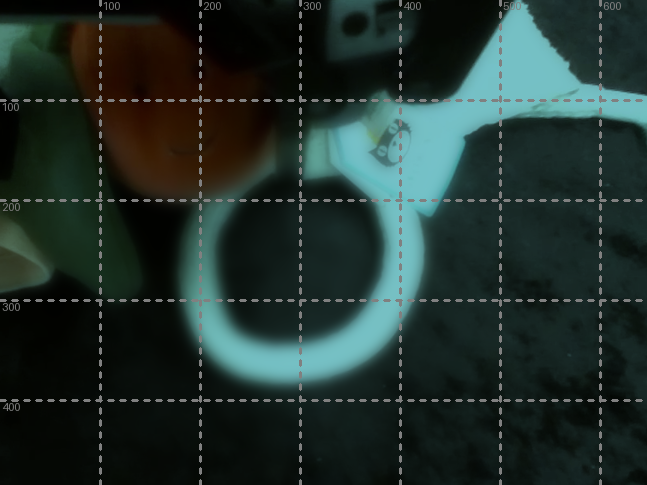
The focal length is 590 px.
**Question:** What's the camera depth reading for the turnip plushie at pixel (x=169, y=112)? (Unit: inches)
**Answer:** Depth: 5.9 inches.

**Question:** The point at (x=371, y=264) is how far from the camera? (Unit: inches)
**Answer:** Close to 9.1 inches.

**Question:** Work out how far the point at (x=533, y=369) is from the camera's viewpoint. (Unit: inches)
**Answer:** Around 9.2 inches.

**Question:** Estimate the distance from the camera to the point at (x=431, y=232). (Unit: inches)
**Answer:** That's 9.5 inches.

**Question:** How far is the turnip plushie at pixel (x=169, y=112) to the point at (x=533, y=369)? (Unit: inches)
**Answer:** Close to 6.5 inches.

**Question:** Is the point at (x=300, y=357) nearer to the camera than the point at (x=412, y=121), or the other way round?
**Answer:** The point at (x=300, y=357) is nearer.

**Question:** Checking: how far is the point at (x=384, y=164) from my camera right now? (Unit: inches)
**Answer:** It's about 9.2 inches away.

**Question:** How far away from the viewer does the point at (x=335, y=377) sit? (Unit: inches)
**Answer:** 8.6 inches from the camera.

